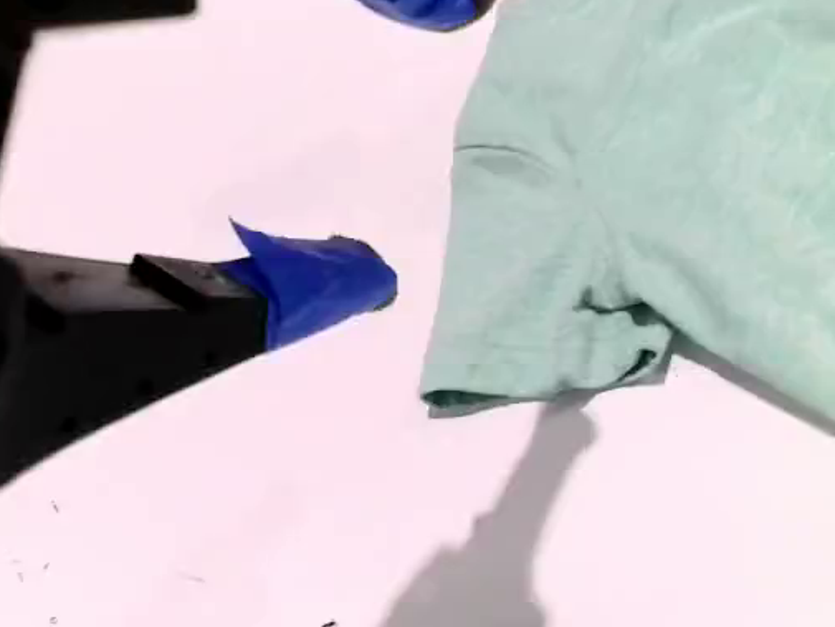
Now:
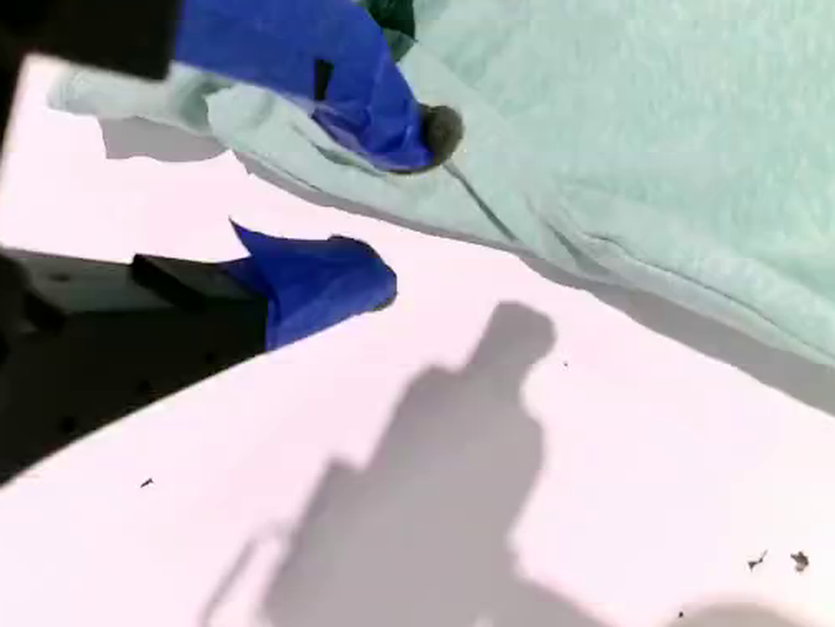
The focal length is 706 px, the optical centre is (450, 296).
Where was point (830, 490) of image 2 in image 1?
out of view
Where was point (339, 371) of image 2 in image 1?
[592, 538]
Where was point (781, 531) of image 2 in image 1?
out of view
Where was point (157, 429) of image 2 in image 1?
[344, 549]
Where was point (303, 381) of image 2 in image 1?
[540, 538]
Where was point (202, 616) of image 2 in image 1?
out of view
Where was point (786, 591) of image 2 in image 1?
out of view
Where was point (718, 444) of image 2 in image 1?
out of view
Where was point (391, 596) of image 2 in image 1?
out of view
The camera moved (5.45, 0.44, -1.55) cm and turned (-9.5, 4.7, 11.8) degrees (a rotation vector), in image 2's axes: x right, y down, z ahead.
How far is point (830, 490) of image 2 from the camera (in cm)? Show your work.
In image 1: out of view, so can't triangulate
Estimated depth ≈ 12.4 cm
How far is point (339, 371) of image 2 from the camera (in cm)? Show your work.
In image 1: (592, 538)
Lens distortion: too large to triangulate
Estimated depth ≈ 18.1 cm
